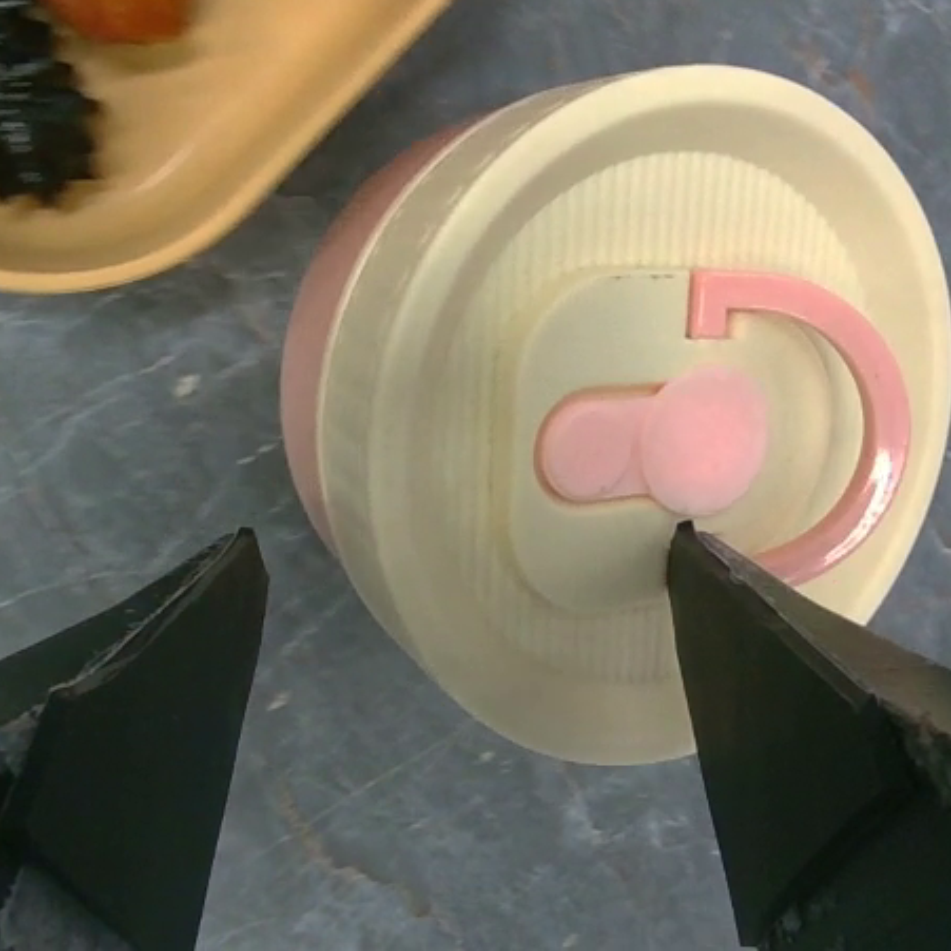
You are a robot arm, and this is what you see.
- fingertips to the round pink-and-cream container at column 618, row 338: 4.2 centimetres
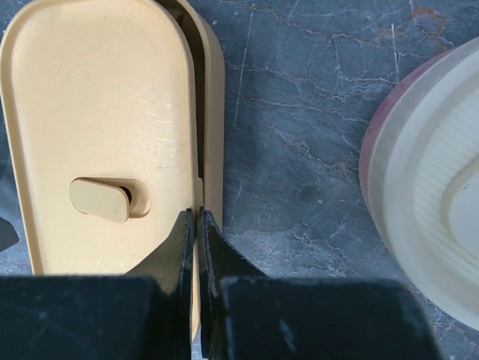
- fingertips to the round pink-and-cream container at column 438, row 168: 9.6 centimetres
